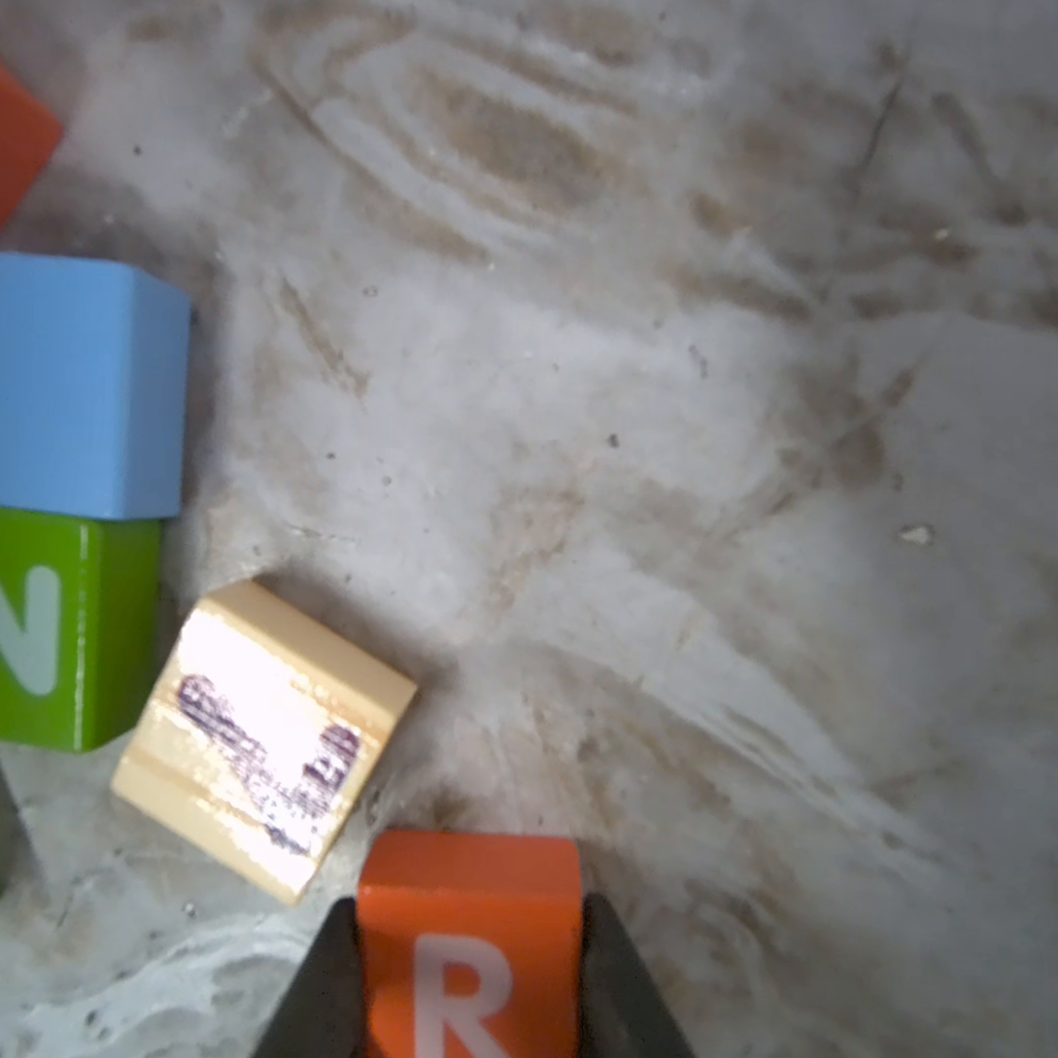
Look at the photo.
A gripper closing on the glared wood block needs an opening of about 0.030 m.
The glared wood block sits 0.084 m from the camera.
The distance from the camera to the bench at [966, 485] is 0.087 m.
